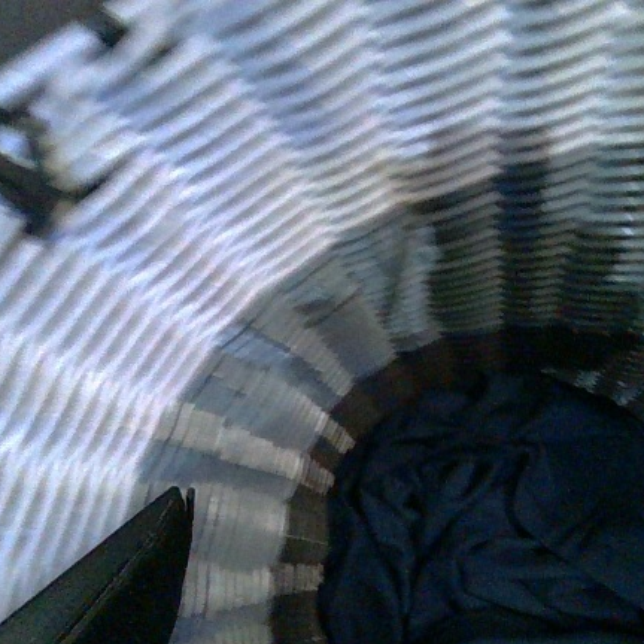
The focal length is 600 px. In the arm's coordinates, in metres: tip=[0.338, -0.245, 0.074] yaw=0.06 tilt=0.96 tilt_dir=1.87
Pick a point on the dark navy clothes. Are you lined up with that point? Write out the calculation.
Dark navy clothes: pixel (518, 553)
Spot straight below the gripper: (531, 581)
Offset right in the image ~ -0.007 m
Offset up in the image ~ 0.016 m
Image right, in the arm's axes = (cos(yaw), sin(yaw)) = (cos(0.06), sin(0.06)) = (0.998, 0.060)
Image up, in the arm's axes = (-sin(yaw), cos(yaw)) = (-0.060, 0.998)
Move = offset right * image right + offset up * image up = -0.007 * (0.998, 0.060) + 0.016 * (-0.060, 0.998) = (-0.008, 0.016) m
Goal = tip + move = (0.338, -0.245) + (-0.008, 0.016) = (0.330, -0.229) m
Distance to move = sqrt((-0.008)**2 + 0.016**2) = 0.018 m
Lined up (within 0.02 m)? 0.018 < 0.02, so yes
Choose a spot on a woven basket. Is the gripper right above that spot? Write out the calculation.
Woven basket: pixel (161, 298)
Spot straight below the gripper: (531, 581)
Offset right in the image ~ -0.107 m
Offset up in the image ~ 0.085 m
Image right, in the arm's axes = (cos(yaw), sin(yaw)) = (cos(0.06), sin(0.06)) = (0.998, 0.060)
Image up, in the arm's axes = (-sin(yaw), cos(yaw)) = (-0.060, 0.998)
Move = offset right * image right + offset up * image up = -0.107 * (0.998, 0.060) + 0.085 * (-0.060, 0.998) = (-0.112, 0.078) m
Goal = tip + move = (0.338, -0.245) + (-0.112, 0.078) = (0.226, -0.167) m
Distance to move = sqrt((-0.112)**2 + 0.078**2) = 0.136 m
Lined up (within 0.02 m)? 0.136 >= 0.02, so no
